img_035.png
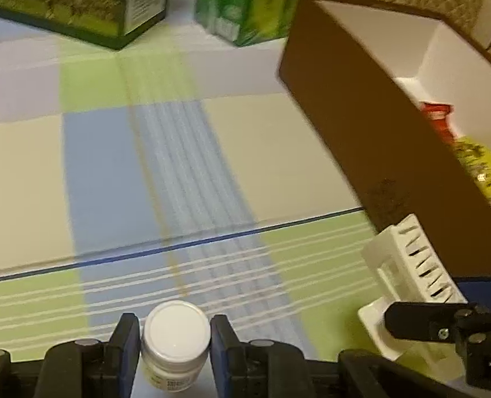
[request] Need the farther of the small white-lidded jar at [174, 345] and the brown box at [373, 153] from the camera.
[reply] The brown box
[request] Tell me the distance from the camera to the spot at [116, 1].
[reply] 0.432 m
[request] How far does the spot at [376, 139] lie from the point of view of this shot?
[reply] 0.368 m
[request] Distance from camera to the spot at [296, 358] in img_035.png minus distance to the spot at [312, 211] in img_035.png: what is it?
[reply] -0.287 m
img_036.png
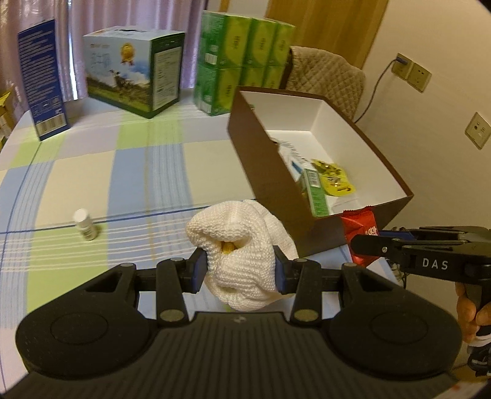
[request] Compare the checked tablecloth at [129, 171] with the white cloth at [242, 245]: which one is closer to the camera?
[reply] The white cloth
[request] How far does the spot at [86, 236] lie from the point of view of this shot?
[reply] 0.283 m
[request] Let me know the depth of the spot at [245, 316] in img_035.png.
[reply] 0.300 m
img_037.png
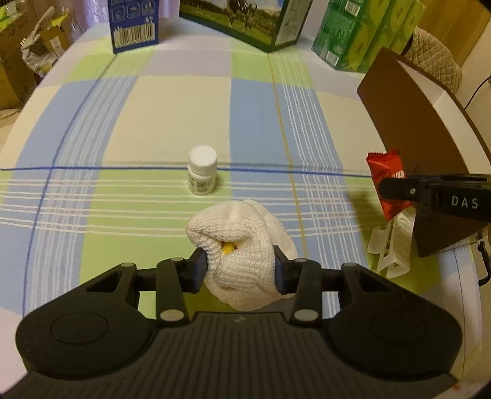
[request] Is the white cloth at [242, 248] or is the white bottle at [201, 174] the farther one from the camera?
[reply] The white bottle
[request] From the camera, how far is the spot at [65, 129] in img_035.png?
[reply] 0.378 m
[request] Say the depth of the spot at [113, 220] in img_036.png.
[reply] 0.323 m
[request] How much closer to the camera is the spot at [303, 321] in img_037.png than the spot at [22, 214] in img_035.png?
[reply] 0.251 m
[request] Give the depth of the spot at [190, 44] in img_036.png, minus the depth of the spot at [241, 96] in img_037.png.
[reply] 0.838 m
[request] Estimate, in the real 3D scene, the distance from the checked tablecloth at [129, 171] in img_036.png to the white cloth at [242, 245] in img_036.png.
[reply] 0.343 m
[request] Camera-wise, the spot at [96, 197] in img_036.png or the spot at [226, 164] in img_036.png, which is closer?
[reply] The spot at [96, 197] in img_036.png
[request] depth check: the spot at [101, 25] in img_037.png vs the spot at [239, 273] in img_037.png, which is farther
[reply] The spot at [101, 25] in img_037.png
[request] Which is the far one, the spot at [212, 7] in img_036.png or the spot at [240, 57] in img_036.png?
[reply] The spot at [212, 7] in img_036.png
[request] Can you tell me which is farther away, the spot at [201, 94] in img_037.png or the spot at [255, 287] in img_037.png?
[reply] The spot at [201, 94] in img_037.png
